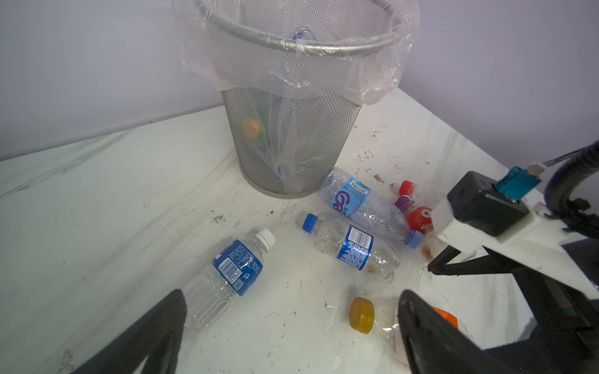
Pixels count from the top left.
In a sideways sweep starting at the far right edge of the camera view, does the gripper line up with the blue-capped bottle at column 353, row 248 before or after its current spot?
(1) after
(2) before
Answer:
2
When listing objects in order starting from the image's right edge, does the blue-capped bottle at column 353, row 248 come after or before the gripper?
(1) after
(2) before
Answer:
2
Suppose this picture is shown in an ordinary, unmirrored preview. Does the big pale-blue-labelled bottle at column 353, row 197 appear on the left or right side of the white-capped bottle at column 233, row 268?
(1) left
(2) right
Answer:
2
Would a right-to-left scan of this photo reach the white-capped bottle at column 233, row 268 before the big pale-blue-labelled bottle at column 353, row 197?
(1) yes
(2) no
Answer:
2
